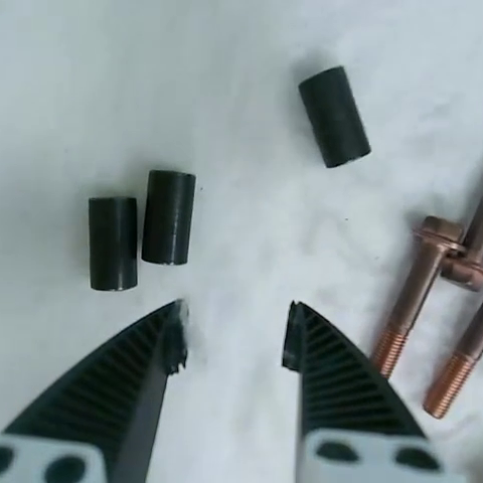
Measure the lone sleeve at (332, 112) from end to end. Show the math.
Physical size ≈ 3.4 cm
Edge pixels: (319, 73), (349, 162)
Size in the image = √((349 − 319)² + (162 − 73)²) = 94 px
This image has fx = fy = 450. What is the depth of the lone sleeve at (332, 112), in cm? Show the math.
Depth = focal length × physical size ÷ size in the image = 450 × 3.4 ÷ 94 = 16.3 cm
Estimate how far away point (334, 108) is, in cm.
16.5
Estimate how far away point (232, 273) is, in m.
0.184
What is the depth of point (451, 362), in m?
0.193
